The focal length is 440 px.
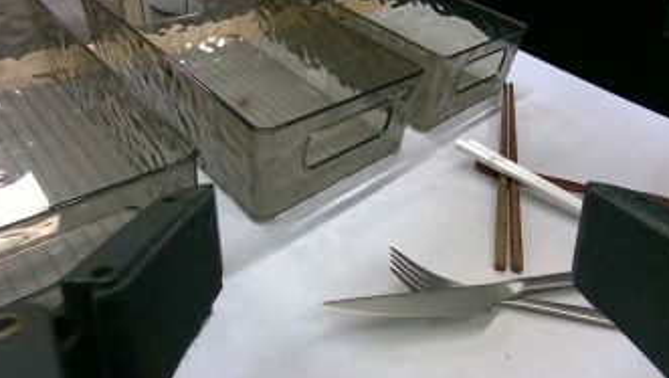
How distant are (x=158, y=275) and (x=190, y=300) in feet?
0.044

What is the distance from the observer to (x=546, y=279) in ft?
0.911

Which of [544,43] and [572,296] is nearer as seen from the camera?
[572,296]

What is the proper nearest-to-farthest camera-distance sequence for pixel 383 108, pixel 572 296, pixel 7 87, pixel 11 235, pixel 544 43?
pixel 11 235
pixel 572 296
pixel 383 108
pixel 7 87
pixel 544 43

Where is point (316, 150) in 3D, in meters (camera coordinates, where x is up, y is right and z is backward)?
(0.031, -0.014, -0.357)

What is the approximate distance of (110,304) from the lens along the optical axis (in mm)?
63

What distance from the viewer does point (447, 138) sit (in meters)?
0.399

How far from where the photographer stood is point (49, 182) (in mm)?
298

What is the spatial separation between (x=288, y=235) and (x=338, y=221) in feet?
0.122

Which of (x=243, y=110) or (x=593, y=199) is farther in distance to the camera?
(x=243, y=110)

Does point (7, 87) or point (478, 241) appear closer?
point (478, 241)

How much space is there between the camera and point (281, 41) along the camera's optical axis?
0.451m

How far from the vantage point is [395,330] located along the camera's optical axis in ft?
0.816

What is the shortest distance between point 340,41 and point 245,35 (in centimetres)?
15.3

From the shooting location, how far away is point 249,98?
0.403 m

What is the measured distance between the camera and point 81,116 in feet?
1.160

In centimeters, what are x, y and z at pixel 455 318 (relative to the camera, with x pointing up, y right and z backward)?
(-7.7, 7.2, -25.8)

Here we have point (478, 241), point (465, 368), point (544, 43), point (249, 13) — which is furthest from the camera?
point (544, 43)

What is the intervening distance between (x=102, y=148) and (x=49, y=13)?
4.23 inches

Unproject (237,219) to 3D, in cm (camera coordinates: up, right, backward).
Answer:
(-2.0, -6.4, -29.7)

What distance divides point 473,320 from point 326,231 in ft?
0.357

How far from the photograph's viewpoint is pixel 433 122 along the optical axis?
1.311ft

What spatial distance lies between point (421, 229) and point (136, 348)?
259 mm
